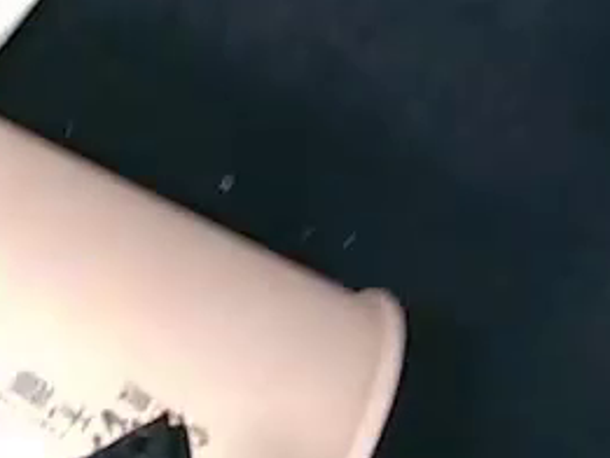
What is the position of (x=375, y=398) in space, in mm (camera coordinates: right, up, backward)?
(10, -24, -149)

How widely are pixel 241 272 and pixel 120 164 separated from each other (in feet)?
0.130

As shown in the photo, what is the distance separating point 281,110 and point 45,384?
6.4 cm

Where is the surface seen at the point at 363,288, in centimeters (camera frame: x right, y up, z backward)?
(1.1, -1.1, -19.6)

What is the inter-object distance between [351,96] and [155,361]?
0.060m

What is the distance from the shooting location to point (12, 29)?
0.179 m

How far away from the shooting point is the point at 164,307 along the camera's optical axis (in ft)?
0.494

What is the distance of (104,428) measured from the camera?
5.72 inches

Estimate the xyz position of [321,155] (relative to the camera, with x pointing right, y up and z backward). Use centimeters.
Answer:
(0.3, 1.3, -18.5)

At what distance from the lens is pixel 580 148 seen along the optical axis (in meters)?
0.183

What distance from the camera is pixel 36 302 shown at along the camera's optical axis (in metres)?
0.148

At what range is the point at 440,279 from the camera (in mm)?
194

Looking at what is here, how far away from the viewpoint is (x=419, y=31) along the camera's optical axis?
0.176m

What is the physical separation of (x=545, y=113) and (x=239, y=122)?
0.168ft

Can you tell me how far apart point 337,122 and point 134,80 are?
3.5 centimetres

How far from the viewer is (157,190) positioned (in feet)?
0.618

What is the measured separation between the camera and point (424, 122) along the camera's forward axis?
0.182 meters
